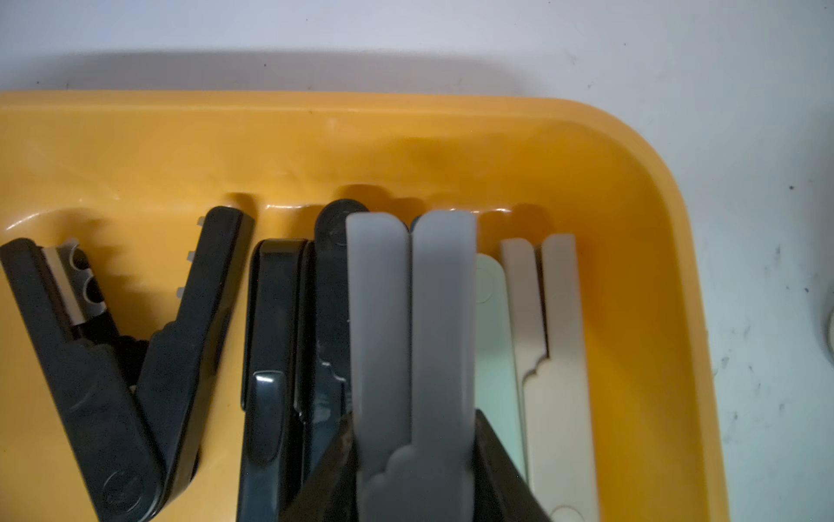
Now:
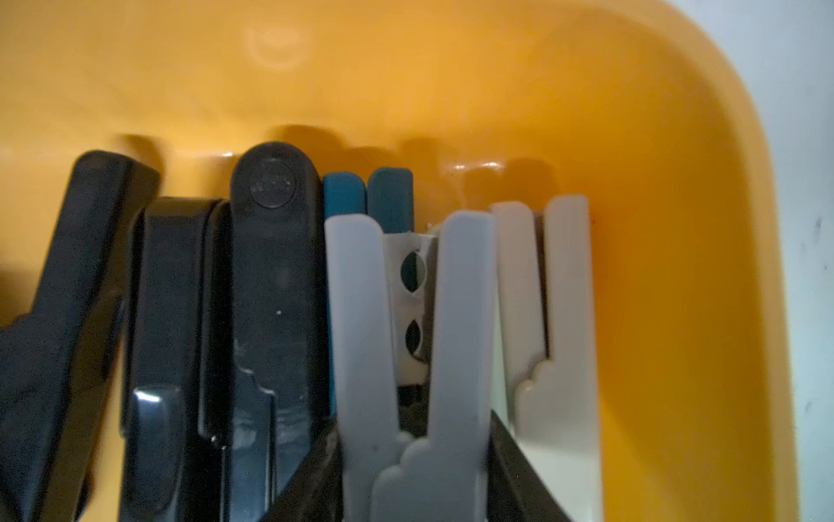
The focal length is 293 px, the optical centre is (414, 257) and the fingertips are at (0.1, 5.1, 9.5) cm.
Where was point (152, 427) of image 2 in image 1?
[265, 402]
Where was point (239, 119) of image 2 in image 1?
[316, 181]
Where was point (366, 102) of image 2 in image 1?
[410, 170]
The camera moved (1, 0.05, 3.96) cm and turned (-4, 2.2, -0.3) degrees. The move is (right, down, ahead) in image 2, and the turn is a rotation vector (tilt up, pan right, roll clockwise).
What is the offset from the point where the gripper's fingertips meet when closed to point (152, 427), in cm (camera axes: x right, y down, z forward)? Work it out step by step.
Match in image 1: (265, 402)
Lens distortion: small
Corrected for the turn = (265, 402) rotated by (4, -2.2, 0.3) degrees = (255, 379)
Parallax in x = 255 - 152 = 103 px
Pixels from centre = 255 - 414 = -159 px
Depth = (focal length * move right - pixels from centre * move ahead) / parallax = (293 * 1 - (-159) * 3.96) / 103 = (293 - (-629.64)) / 103 = 922.64 / 103 = 9.0 cm
Right of the camera ≈ -8.1 cm
Down from the camera ≈ 4.9 cm
Offset = (right, down, depth) - fingertips = (-8.1, 4.9, 9.0) - (0.1, 5.1, 9.5) = (-8.2, -0.2, -0.5) cm
Would closing now pinch that exact spot? no
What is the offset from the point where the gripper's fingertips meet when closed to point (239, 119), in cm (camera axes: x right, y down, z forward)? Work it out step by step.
Match in image 1: (316, 181)
Lens distortion: small
Corrected for the turn = (316, 181) rotated by (4, -2.2, 0.3) degrees = (302, 157)
Parallax in x = 302 - 239 = 63 px
Pixels from centre = 302 - 414 = -112 px
Depth = (focal length * move right - pixels from centre * move ahead) / parallax = (293 * 1 - (-112) * 3.96) / 63 = (293 - (-443.52)) / 63 = 736.52 / 63 = 11.7 cm
Right of the camera ≈ -7.0 cm
Down from the camera ≈ -5.2 cm
Offset = (right, down, depth) - fingertips = (-7.0, -5.2, 11.7) - (0.1, 5.1, 9.5) = (-7.1, -10.3, 2.2) cm
Would closing now pinch that exact spot? no
